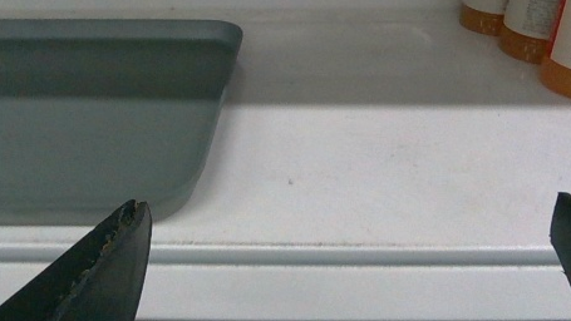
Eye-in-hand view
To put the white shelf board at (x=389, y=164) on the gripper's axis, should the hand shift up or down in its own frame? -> Down.
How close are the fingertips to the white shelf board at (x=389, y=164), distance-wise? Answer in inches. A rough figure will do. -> 8 inches.
